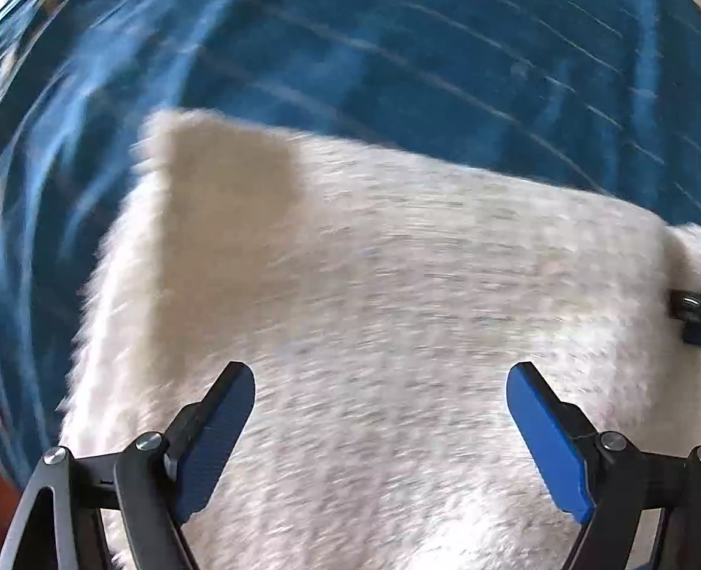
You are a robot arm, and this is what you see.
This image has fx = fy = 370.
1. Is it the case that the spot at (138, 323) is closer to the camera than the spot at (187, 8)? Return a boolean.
True
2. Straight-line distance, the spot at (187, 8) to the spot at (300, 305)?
~9.6 inches.
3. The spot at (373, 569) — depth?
~6.1 inches.
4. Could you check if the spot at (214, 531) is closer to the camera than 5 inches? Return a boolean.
False
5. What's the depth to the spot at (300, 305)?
~6.9 inches.
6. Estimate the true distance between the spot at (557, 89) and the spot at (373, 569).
~12.7 inches.
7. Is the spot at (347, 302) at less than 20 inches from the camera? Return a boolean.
True
